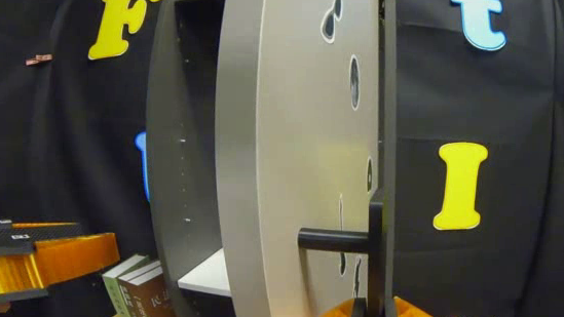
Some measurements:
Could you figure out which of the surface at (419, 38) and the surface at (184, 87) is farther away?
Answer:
the surface at (419, 38)
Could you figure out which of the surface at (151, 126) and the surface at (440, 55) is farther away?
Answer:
the surface at (440, 55)
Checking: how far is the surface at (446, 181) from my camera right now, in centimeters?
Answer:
88.6 cm
